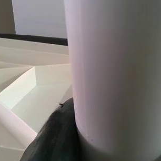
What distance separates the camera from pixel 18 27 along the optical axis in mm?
756

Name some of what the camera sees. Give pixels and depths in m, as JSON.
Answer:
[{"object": "leg", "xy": [139, 66], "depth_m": 0.050}]

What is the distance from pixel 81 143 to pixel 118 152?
0.044ft

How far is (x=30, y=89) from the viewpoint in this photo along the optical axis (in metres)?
0.359

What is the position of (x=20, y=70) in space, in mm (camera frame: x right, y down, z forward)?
(-96, -16, 357)

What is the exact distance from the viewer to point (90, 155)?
0.067 meters

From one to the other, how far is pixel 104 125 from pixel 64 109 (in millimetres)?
21

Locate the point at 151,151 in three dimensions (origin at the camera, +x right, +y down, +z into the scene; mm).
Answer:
(21, 21, 59)

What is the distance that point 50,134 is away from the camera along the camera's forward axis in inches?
2.50

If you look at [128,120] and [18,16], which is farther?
[18,16]

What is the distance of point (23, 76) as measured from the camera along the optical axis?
33.7 cm

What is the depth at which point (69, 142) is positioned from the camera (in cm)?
6.3

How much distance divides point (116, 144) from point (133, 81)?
2.0 cm

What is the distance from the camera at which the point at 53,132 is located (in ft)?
0.212

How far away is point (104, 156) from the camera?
0.206 ft

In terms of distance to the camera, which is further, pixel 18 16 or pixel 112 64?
pixel 18 16

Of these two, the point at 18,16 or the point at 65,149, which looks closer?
the point at 65,149
